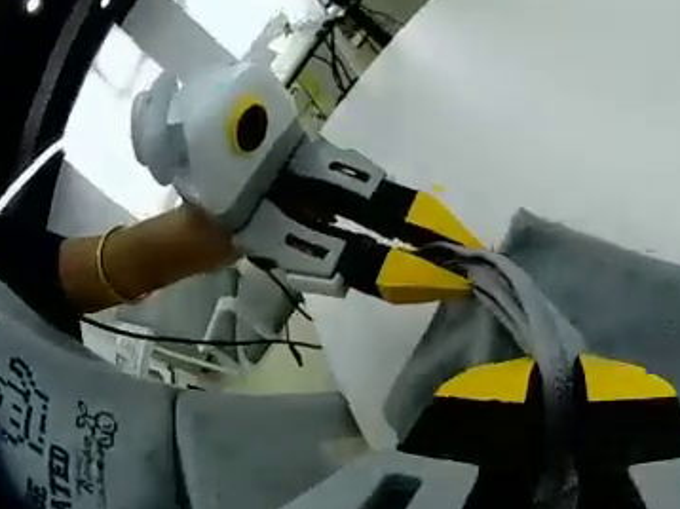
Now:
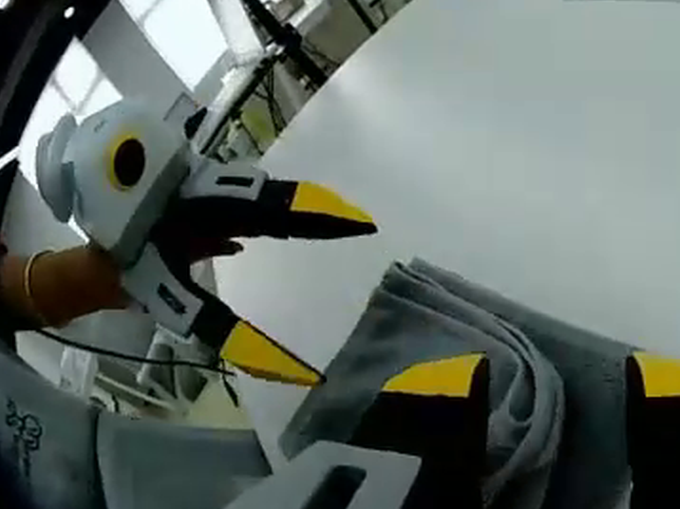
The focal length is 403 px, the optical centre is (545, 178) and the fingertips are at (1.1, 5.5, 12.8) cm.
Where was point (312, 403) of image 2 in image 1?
[410, 370]
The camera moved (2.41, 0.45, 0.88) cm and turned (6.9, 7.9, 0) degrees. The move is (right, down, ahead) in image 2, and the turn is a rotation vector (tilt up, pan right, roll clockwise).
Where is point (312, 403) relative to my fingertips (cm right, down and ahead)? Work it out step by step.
In image 1: (410, 370)
Lens distortion: too large to triangulate
Depth ≈ 18.5 cm
Right of the camera ≈ -14.1 cm
Down from the camera ≈ 13.7 cm
From the fingertips = (right, down, depth) - fingertips = (-14.1, 13.7, 18.5) - (1.1, 5.5, 12.8) = (-15.2, 8.2, 5.7) cm
Would closing now pinch that exact spot? no
